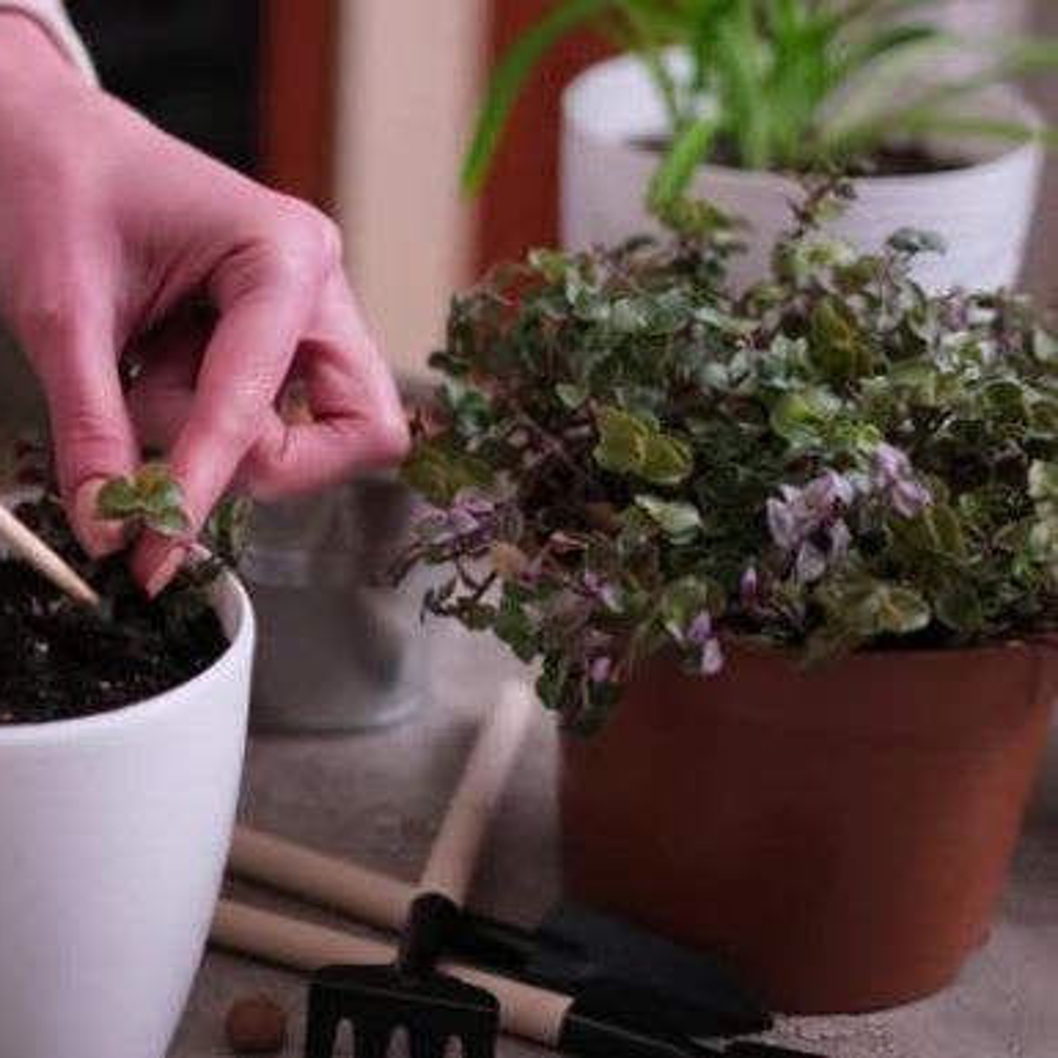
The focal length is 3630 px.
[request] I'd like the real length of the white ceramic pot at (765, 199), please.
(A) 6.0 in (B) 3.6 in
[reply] A
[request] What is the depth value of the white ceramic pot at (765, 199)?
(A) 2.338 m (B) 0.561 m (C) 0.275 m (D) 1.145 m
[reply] D
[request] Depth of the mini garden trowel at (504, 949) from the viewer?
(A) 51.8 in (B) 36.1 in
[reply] B
